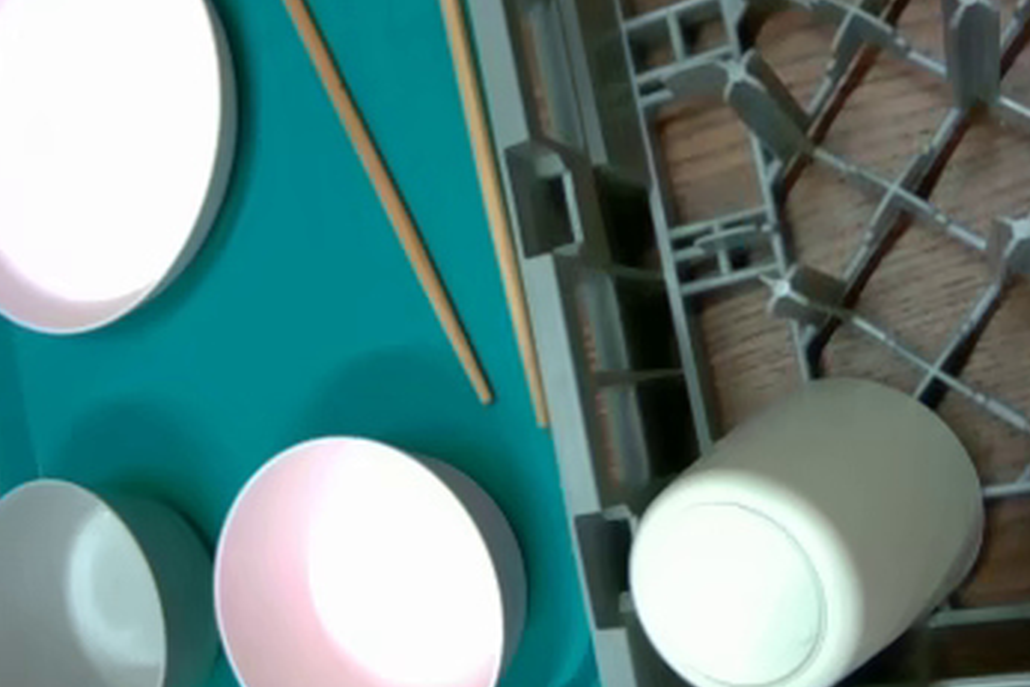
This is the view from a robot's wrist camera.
- Depth to the white plate near (81,93), please. Round it.
- 44 cm
- Before I pick it up, is the white cup near (808,539) wider than 3.7 cm?
- Yes
- Which object has the greater depth, the white cup near (808,539) or the chopstick near (379,179)?
- The chopstick
- Give an estimate of the distance between the chopstick near (379,179) and the white cup near (808,539). Round it.
- 24 cm
